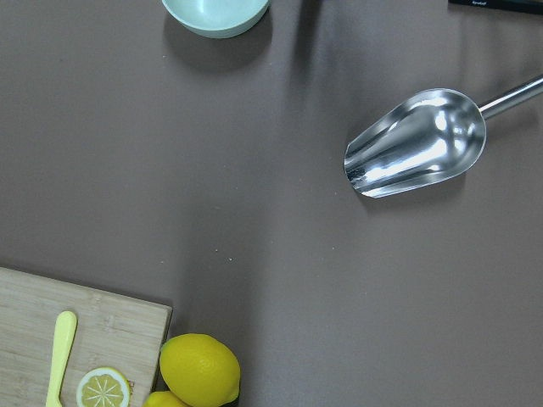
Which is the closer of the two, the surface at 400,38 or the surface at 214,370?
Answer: surface at 214,370
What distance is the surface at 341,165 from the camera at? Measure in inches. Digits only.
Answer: 18
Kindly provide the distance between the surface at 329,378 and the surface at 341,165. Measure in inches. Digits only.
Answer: 9
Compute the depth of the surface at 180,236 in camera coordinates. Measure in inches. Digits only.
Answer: 18
